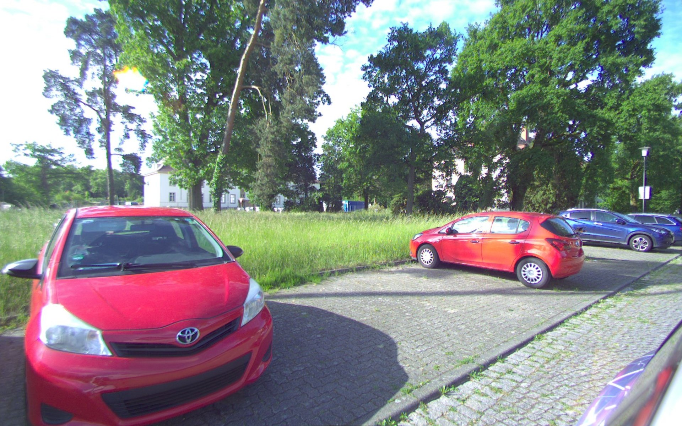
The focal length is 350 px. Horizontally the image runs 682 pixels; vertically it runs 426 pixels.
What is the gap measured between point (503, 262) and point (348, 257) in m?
3.48

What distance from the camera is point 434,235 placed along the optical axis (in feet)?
29.1

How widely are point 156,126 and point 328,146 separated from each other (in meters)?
27.1

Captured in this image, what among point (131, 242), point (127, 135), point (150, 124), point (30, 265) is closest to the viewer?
point (30, 265)

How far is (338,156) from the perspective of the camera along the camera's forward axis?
5464 centimetres

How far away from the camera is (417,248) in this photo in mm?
9318

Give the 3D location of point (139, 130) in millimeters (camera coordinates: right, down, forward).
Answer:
(-21957, -8379, 39224)

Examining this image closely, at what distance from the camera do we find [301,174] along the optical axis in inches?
2115

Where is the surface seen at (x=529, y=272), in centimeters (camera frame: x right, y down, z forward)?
(390, 124, 712)

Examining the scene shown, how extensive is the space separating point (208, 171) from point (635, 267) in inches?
1016

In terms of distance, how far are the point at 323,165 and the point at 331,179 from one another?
8.09 feet

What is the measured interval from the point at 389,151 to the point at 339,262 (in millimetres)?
25338

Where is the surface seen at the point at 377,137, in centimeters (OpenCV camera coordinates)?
(421, -698, 3600)

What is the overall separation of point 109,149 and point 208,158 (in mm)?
17013

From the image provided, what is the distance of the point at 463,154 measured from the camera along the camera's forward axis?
33141mm

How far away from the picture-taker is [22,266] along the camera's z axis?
108 inches

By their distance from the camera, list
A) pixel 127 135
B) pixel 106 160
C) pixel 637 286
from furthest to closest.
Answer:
pixel 127 135, pixel 106 160, pixel 637 286

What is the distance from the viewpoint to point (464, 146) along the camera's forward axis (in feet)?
109

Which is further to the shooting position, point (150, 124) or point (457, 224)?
point (150, 124)

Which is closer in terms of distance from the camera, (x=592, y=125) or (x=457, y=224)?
(x=457, y=224)

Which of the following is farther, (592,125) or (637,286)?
(592,125)

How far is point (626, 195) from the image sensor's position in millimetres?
59872

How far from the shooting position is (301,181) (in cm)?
5374
